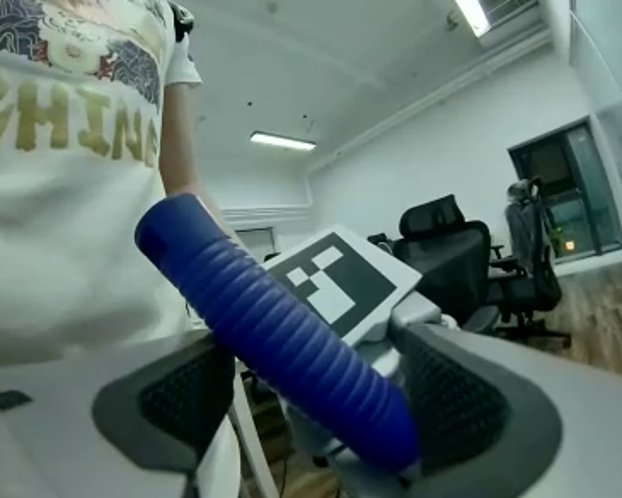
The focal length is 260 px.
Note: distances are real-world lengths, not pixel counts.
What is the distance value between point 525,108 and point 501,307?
3.09 m

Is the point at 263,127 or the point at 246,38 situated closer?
the point at 246,38

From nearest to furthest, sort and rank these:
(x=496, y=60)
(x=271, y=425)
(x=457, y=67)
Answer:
1. (x=271, y=425)
2. (x=496, y=60)
3. (x=457, y=67)

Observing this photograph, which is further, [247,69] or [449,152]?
[449,152]

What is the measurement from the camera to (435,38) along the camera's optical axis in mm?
2741

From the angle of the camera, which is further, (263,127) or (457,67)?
(263,127)

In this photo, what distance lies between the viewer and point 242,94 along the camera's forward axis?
3.42 m

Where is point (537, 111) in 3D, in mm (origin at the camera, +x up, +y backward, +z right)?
(1775, -2539, 3195)

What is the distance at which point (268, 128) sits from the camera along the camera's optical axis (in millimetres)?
4499

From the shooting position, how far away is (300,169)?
5.82m

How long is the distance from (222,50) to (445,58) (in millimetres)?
3369

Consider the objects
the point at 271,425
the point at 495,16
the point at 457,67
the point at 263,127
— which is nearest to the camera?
the point at 271,425

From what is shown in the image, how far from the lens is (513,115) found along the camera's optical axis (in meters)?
2.78

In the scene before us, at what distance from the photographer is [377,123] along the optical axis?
165.37 inches

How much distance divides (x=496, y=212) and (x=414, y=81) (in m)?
2.53

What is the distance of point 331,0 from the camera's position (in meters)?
2.10

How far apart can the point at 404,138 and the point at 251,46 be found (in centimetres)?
293.6

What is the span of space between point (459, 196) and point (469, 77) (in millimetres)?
1846

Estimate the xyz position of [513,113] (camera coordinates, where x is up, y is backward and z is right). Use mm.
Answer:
(1833, -2776, 2948)

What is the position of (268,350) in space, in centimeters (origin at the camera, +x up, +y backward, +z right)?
(-3.2, -8.0, -1.3)

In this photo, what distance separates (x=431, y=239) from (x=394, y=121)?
349.1 cm

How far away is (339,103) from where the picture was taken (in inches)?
160.41

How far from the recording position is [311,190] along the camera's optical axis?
5.94 meters
